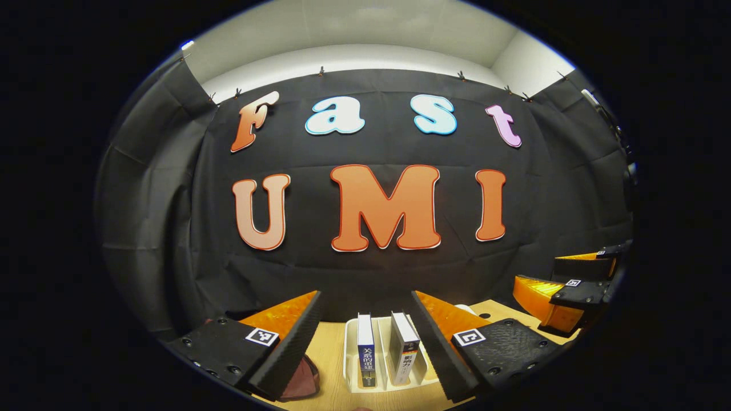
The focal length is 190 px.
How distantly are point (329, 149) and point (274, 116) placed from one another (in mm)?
356

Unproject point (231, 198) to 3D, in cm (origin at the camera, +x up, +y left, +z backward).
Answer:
(5.0, 57.9, -64.5)

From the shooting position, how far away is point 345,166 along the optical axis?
0.608 metres

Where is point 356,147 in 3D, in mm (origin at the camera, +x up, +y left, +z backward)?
(251, 29, -629)

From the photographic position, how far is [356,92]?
0.654 m

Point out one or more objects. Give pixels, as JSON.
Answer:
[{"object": "white bookshelf rack", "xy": [349, 365]}, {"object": "maroon schoolbag", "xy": [300, 379]}, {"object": "dark book", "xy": [404, 348]}]

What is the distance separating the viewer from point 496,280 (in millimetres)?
610

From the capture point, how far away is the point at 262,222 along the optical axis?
0.636 meters

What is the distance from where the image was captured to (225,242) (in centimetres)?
64.5

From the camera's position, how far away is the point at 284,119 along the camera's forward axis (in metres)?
0.651

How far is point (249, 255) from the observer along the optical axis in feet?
2.112

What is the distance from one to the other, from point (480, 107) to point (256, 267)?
1.333m

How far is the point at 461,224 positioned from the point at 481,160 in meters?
0.314

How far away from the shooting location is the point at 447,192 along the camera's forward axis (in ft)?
1.993

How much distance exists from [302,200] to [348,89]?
1.960 feet
